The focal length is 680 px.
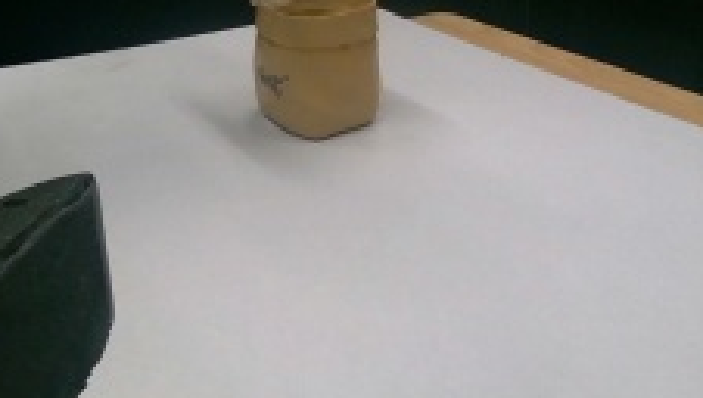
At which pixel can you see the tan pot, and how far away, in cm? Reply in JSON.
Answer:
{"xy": [318, 57], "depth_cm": 38.2}

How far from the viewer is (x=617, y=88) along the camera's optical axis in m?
0.524

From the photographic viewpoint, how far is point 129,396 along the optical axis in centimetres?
23.6

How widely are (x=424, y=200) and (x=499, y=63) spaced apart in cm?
22.2

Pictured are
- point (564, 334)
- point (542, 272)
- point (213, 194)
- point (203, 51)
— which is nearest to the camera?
point (564, 334)

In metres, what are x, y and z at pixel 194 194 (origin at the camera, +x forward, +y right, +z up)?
(0.354, -0.081, 0.003)

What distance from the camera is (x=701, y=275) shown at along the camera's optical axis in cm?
28.7

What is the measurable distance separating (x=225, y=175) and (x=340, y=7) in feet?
0.445

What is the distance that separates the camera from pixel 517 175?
1.203 ft

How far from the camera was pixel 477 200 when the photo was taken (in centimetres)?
34.6

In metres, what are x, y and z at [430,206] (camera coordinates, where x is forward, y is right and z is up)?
(0.340, 0.040, -0.003)

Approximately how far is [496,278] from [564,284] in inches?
1.12

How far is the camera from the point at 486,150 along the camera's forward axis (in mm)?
395

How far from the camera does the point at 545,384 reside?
0.237 meters

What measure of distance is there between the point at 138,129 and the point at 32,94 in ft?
0.350

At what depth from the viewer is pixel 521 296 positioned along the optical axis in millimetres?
278

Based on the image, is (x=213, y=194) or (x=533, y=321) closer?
(x=533, y=321)

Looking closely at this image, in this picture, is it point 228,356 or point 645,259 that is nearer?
point 228,356
